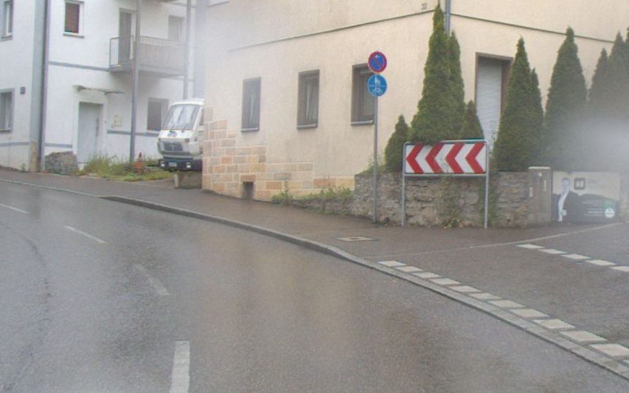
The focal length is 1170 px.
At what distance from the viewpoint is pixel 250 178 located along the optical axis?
29.3m

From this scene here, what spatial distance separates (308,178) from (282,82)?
8.17 feet

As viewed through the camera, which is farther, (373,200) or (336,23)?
(336,23)

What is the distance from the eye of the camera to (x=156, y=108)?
42394mm

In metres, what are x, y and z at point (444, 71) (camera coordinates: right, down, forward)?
(2.39, -2.20, 21.44)

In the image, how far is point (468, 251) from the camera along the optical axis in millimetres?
16858

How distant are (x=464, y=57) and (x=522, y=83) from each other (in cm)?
312

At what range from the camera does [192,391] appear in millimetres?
7895

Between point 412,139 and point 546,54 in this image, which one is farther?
point 546,54

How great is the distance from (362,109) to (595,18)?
5.61 metres

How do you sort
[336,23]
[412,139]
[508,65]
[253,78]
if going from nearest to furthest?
[412,139] < [508,65] < [336,23] < [253,78]

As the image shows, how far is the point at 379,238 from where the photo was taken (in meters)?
18.5

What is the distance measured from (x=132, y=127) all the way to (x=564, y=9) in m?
19.9

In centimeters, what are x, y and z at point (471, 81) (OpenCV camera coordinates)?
(320, -225, 2372)

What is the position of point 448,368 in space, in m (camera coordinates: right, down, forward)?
(0.97, 1.19, 8.42)

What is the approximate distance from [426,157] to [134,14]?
22.0 metres

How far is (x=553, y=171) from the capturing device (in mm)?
20163

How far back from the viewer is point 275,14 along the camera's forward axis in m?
28.5

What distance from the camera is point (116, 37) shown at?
1605 inches

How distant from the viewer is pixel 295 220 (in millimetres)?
22437

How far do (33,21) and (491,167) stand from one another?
2289 centimetres

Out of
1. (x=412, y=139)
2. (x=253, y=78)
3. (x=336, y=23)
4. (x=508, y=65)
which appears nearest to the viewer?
(x=412, y=139)

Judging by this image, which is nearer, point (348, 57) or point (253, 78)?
point (348, 57)
